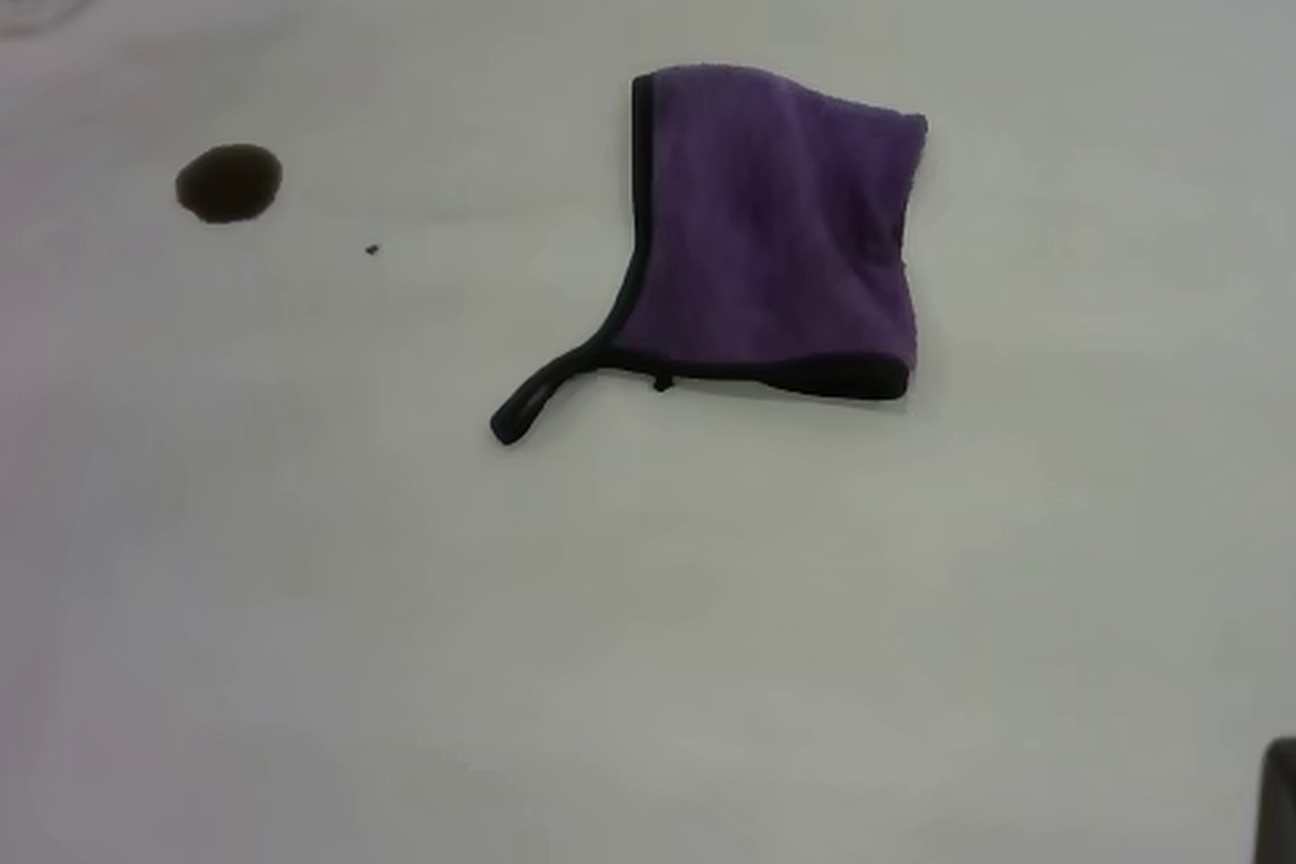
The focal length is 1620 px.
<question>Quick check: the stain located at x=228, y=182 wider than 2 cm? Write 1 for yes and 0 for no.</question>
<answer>1</answer>
